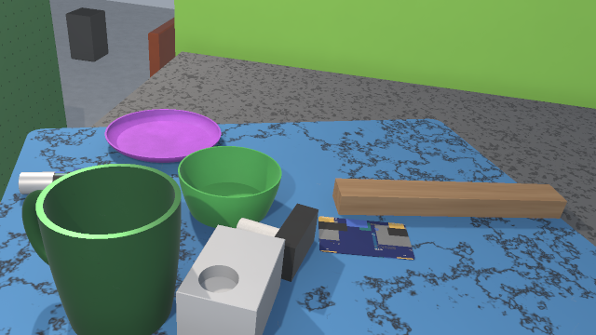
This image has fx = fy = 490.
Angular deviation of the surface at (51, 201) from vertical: 1 deg
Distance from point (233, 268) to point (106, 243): 0.091m
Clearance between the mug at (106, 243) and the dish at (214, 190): 0.065m
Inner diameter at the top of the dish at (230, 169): 0.093m
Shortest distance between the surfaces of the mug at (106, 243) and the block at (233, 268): 0.010m
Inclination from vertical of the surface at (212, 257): 90 deg
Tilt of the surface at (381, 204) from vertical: 0 deg
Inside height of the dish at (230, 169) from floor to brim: 0.038m
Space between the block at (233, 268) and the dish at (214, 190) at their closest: 0.046m
